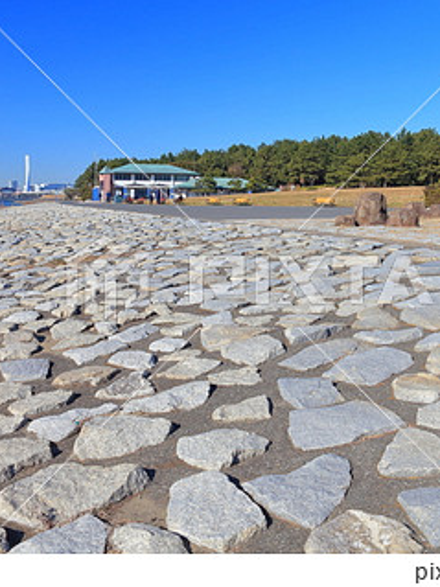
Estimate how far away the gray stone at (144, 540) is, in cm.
154.8
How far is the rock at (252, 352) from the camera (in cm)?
321.7
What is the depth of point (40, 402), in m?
2.58
